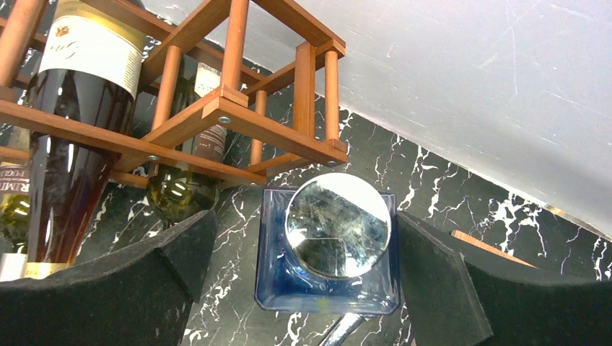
Q: The wine bottle @ x=14, y=171 doesn't move. Which direction in the frame, up or down, does the rack @ x=221, y=108 have to travel to reach it?
A: down
Q: With the wine bottle @ x=14, y=171 as the reference, is the rack @ x=221, y=108 to its left or right in the image?
A: right
Q: Is the wine bottle @ x=14, y=171 positioned nearer to the camera than the rack @ x=221, y=108, or farther away from it? Answer with closer or farther.
A: farther
